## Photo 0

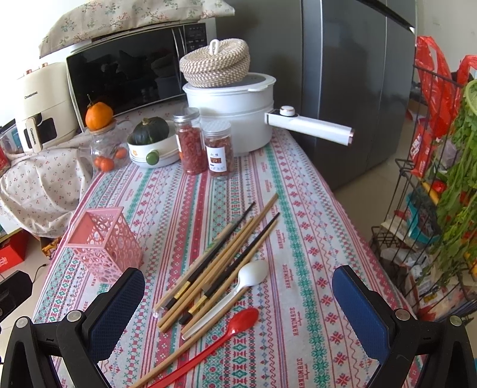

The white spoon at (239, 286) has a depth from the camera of 283 mm.
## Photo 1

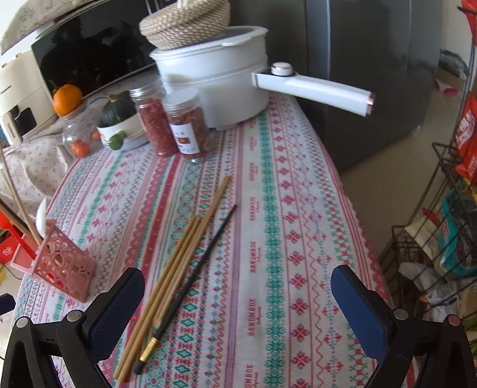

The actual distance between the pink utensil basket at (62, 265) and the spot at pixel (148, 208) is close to 164 mm.
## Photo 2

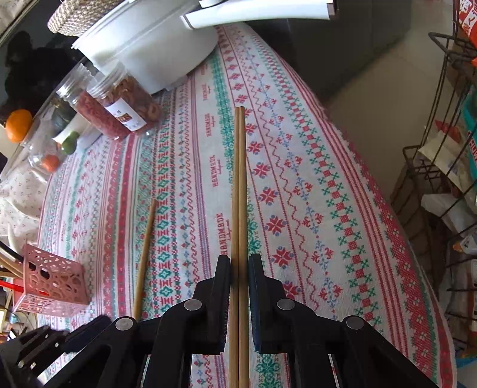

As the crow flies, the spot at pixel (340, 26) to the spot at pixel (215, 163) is 528 mm.
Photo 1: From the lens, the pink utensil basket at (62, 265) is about 199 mm away.
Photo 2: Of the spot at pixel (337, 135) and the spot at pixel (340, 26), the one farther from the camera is the spot at pixel (340, 26).
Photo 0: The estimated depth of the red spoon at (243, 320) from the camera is 240 mm.
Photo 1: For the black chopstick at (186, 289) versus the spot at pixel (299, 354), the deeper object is the black chopstick at (186, 289).
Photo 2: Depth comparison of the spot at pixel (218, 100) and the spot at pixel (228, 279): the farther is the spot at pixel (218, 100).
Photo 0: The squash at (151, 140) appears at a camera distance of 506 mm.
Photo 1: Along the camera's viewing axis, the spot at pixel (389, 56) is 446 mm out.
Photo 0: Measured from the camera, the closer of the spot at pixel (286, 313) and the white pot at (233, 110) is the spot at pixel (286, 313).
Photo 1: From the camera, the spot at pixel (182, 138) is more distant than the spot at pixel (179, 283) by 96 mm.
